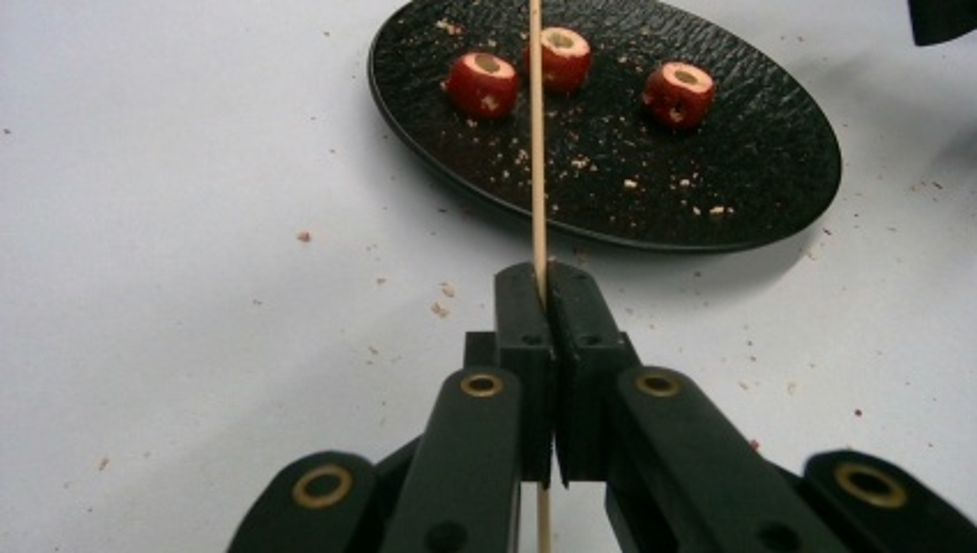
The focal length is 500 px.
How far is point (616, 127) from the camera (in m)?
0.23
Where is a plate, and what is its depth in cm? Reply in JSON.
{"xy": [710, 190], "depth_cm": 20.0}
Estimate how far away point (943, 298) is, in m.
0.20
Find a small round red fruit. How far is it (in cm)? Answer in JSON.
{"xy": [480, 86], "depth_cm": 20.0}
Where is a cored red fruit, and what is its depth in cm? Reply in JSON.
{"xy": [565, 47], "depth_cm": 23.4}
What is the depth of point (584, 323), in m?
0.08
